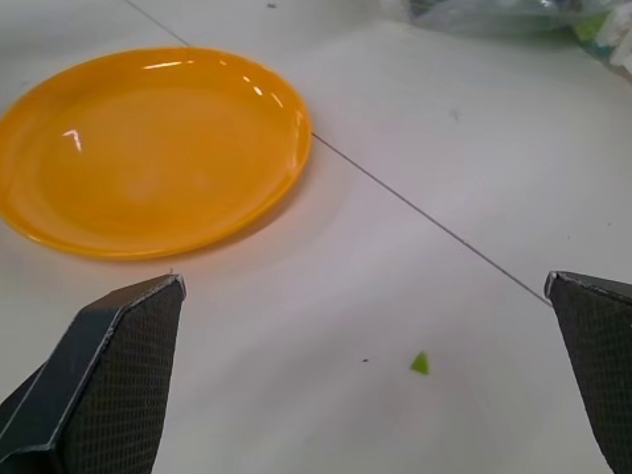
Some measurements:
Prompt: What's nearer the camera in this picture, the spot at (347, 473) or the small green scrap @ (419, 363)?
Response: spot at (347, 473)

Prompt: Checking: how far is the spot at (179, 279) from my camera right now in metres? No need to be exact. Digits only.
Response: 0.09

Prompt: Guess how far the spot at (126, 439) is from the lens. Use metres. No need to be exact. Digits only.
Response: 0.07

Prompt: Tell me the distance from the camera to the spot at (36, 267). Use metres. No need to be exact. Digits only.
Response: 0.27

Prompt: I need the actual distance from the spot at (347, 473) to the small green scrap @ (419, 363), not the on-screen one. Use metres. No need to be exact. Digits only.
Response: 0.06

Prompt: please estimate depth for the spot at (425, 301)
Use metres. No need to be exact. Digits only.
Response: 0.27

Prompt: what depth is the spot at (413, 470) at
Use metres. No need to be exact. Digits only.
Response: 0.20

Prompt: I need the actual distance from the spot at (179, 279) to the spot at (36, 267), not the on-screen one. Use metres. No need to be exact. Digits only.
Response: 0.21

